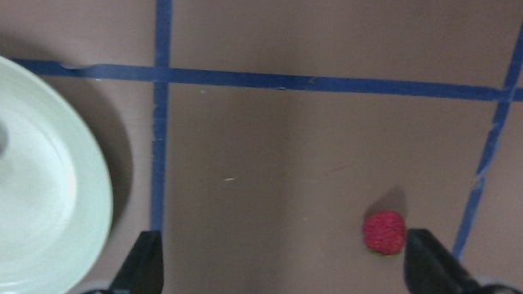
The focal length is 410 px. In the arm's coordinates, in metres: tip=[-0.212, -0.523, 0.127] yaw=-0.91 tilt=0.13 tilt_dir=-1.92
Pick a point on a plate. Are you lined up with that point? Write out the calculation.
Plate: pixel (47, 228)
Where the gripper would land: (260, 139)
Error right in the picture ≈ -0.153 m
Error up in the picture ≈ -0.060 m
Picture right, in the arm's axes = (cos(yaw), sin(yaw)) = (cos(-0.91), sin(-0.91)) = (0.614, -0.790)
Picture up, in the arm's axes = (-sin(yaw), cos(yaw)) = (0.790, 0.614)
Move = error right × picture right + error up × picture up = -0.153 × (0.614, -0.790) + (-0.060) × (0.790, 0.614) = (-0.141, 0.084) m
New position = tip + move = (-0.212, -0.523) + (-0.141, 0.084) = (-0.353, -0.439) m
Distance to move = √((-0.141)² + 0.084²) = 0.164 m
Lined up (within 0.02 m)? 0.164 ≥ 0.02, so no
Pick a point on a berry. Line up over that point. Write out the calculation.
Berry: pixel (383, 232)
Where the gripper would land: (260, 139)
Error right in the picture ≈ 0.087 m
Error up in the picture ≈ -0.068 m
Picture right, in the arm's axes = (cos(yaw), sin(yaw)) = (cos(-0.91), sin(-0.91)) = (0.614, -0.790)
Picture up, in the arm's axes = (-sin(yaw), cos(yaw)) = (0.790, 0.614)
Move = error right × picture right + error up × picture up = 0.087 × (0.614, -0.790) + (-0.068) × (0.790, 0.614) = (0.000, -0.110) m
New position = tip + move = (-0.212, -0.523) + (0.000, -0.110) = (-0.212, -0.633) m
Distance to move = √(0.000² + (-0.110)²) = 0.110 m
Lined up to begin with (within 0.02 m)? 0.110 ≥ 0.02, so no
